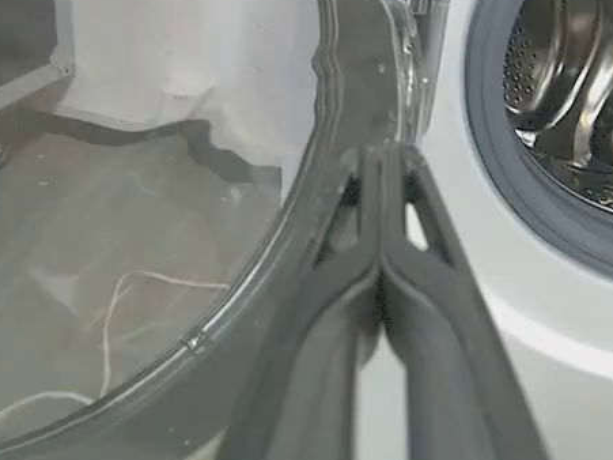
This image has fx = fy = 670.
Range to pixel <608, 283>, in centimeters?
51 centimeters
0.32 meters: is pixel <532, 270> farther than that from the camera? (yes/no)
Yes
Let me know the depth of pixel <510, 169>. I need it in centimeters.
49 centimeters
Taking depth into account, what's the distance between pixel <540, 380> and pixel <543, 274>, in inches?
4 inches
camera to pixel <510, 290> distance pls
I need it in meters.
0.54 meters
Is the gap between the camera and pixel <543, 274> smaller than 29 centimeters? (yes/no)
No
